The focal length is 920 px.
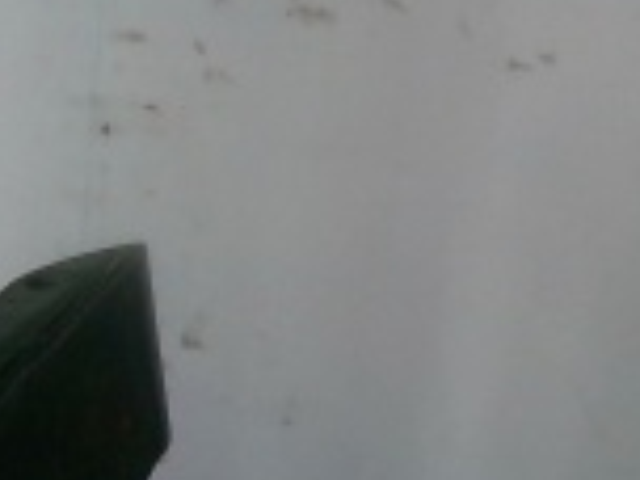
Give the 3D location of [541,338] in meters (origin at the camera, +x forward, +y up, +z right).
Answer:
(0.302, -0.033, 0.075)

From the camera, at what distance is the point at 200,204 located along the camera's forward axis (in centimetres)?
31.5

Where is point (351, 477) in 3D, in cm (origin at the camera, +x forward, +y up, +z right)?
(32.0, -8.2, 1.2)

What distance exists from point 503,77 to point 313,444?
0.140 metres

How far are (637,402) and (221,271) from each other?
148 mm

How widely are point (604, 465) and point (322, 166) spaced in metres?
0.140

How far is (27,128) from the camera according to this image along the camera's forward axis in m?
0.321

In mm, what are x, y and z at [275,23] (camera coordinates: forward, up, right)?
(301, 70, -13)

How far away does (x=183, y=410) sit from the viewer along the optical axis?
327 millimetres

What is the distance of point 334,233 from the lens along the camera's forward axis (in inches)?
12.14

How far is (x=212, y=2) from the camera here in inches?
11.96

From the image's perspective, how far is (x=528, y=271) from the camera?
0.299 m

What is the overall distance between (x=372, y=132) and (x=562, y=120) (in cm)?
6.2

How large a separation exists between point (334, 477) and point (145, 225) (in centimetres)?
10.8

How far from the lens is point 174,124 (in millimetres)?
312

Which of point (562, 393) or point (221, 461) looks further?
point (221, 461)

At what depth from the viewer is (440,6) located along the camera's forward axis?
0.955 feet

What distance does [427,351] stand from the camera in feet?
1.014
